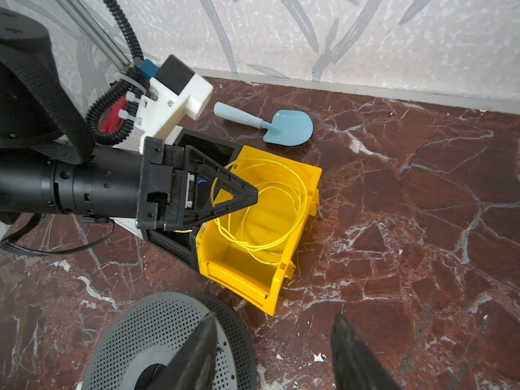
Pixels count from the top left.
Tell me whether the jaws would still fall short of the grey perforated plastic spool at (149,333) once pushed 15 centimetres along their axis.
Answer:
no
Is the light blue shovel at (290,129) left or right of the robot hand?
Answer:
right
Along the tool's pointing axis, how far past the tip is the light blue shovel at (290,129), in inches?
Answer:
13.5 inches
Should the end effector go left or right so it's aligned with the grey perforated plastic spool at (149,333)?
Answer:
left
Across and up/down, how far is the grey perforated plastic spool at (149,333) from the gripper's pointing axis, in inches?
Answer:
left by 5.7 inches / down by 6.8 inches
